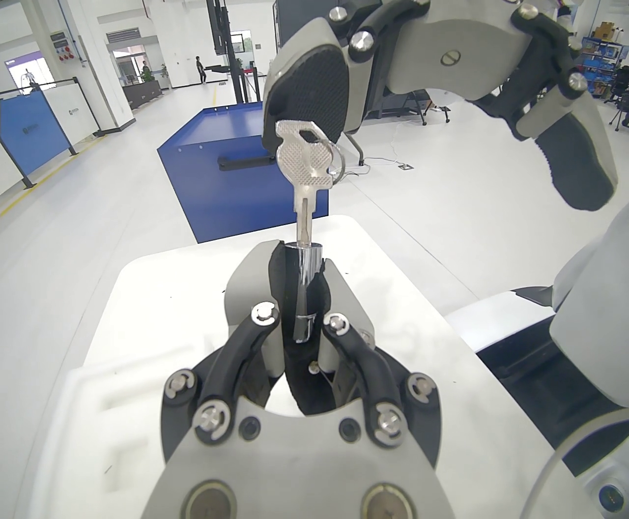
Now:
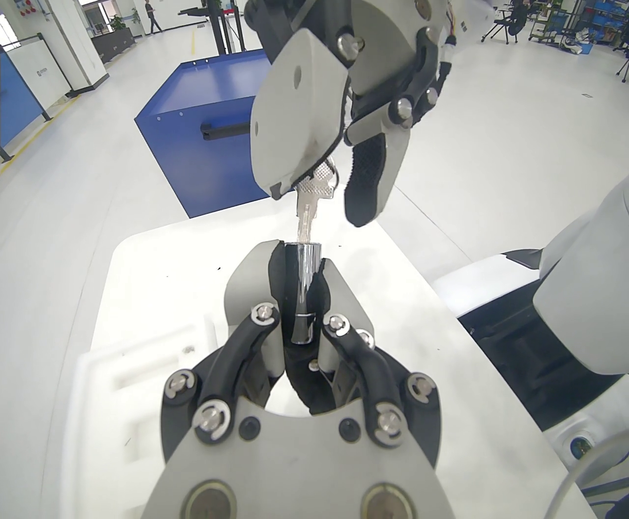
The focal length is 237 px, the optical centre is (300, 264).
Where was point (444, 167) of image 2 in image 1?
[447, 209]
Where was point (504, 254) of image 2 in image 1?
[513, 291]
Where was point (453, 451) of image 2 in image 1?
[476, 497]
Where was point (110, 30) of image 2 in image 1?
[140, 81]
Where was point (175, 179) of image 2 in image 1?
[188, 206]
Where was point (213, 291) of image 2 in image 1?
[215, 314]
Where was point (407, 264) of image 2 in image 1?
[415, 292]
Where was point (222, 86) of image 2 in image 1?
[237, 128]
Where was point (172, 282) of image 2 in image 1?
[175, 303]
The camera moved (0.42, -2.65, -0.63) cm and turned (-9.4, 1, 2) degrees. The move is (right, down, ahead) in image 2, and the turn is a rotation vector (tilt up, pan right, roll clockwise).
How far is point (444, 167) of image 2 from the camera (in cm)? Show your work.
Same point in image 1: (447, 209)
Lens distortion: small
With the camera's turn undone = (447, 209) rotated by (9.4, -1, -2) degrees = (446, 161)
Parallax in y = 161 − 167 = -6 px, too small to triangulate
Estimated depth ≈ 171.7 cm
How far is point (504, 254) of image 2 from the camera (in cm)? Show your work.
Same point in image 1: (513, 291)
Lens distortion: too large to triangulate
Estimated depth ≈ 76.5 cm
